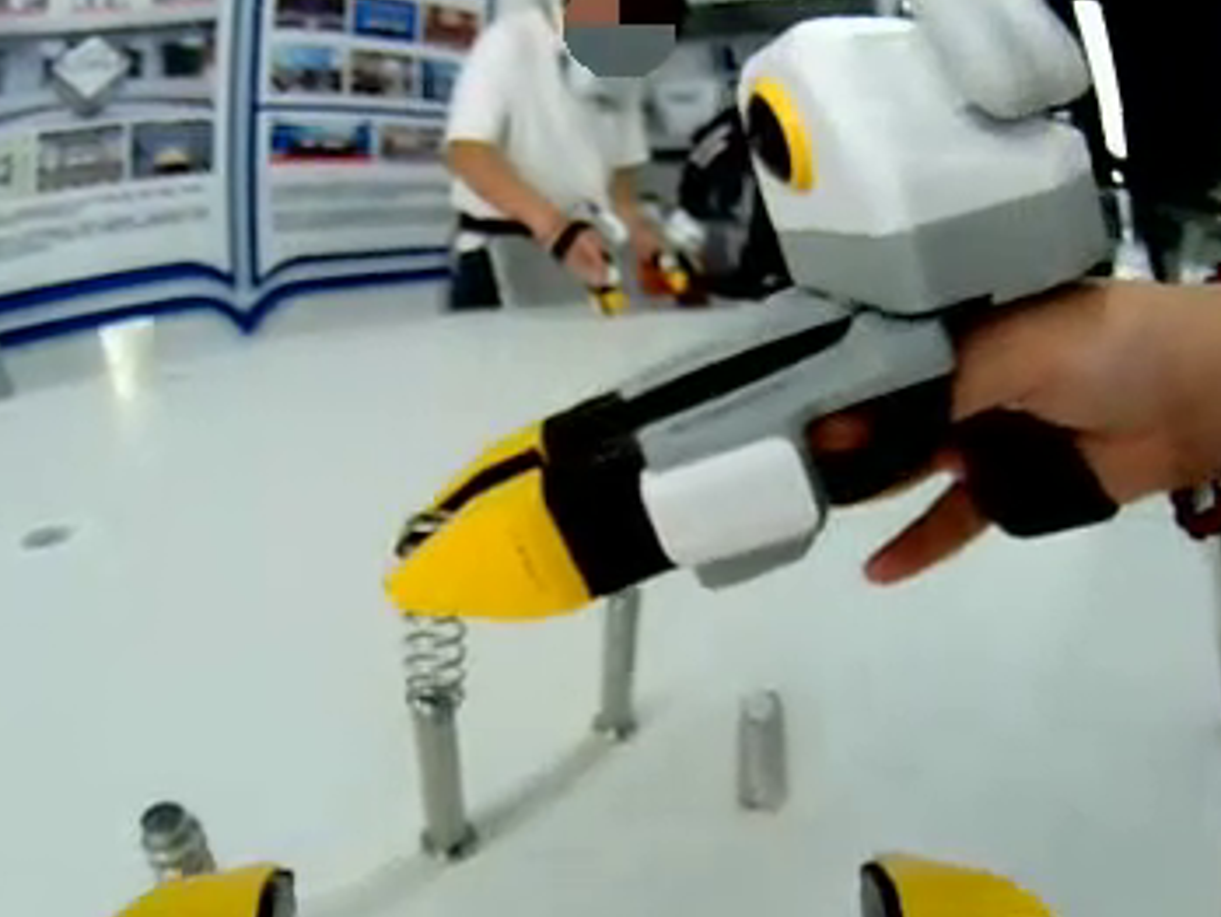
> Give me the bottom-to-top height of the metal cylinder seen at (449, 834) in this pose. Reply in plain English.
The metal cylinder seen at (449, 834) rises 55 millimetres from the table.
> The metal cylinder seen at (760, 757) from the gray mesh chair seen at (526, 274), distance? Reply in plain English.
The real-world distance between the metal cylinder seen at (760, 757) and the gray mesh chair seen at (526, 274) is approximately 1382 millimetres.
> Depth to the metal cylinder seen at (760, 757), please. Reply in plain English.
The metal cylinder seen at (760, 757) is at a depth of 241 millimetres.
